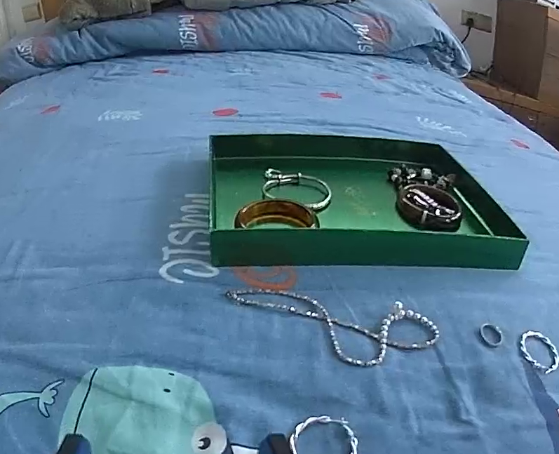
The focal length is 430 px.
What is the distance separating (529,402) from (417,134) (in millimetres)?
517

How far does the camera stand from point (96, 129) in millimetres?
642

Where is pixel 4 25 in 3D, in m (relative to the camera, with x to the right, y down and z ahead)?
(-1.142, -1.015, 1.536)

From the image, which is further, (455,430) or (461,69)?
(461,69)

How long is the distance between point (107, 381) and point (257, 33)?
1.219 metres

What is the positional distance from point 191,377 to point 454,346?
0.189m

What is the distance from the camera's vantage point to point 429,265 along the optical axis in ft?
1.192

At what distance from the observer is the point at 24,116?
76.9 centimetres

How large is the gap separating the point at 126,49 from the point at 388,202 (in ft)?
3.583

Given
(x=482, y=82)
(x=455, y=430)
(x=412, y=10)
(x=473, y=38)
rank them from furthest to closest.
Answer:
(x=473, y=38), (x=482, y=82), (x=412, y=10), (x=455, y=430)

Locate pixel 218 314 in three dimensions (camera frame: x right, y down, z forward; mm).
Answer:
(-43, 62, 301)

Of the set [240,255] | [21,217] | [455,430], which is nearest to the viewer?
[455,430]

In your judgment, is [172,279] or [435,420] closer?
[435,420]

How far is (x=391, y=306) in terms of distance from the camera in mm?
319

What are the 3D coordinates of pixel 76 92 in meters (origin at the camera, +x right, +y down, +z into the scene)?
(-0.442, -0.333, 0.890)

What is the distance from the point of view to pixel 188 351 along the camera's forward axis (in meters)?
0.270

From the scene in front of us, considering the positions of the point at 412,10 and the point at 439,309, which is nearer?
the point at 439,309

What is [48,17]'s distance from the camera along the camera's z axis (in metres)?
1.511

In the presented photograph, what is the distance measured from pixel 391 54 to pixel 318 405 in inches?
52.57

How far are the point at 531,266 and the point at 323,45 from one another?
3.552 feet

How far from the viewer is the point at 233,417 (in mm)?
234

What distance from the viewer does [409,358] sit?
278 millimetres

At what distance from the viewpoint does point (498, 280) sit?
360 mm
